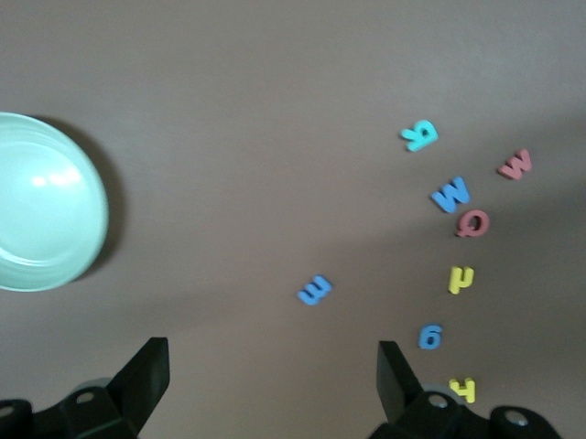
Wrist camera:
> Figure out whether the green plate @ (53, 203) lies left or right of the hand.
left
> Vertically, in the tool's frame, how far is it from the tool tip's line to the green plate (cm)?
up: 6.4 centimeters
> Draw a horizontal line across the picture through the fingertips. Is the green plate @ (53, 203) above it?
yes
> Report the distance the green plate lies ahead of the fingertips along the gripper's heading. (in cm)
approx. 24.7 centimeters
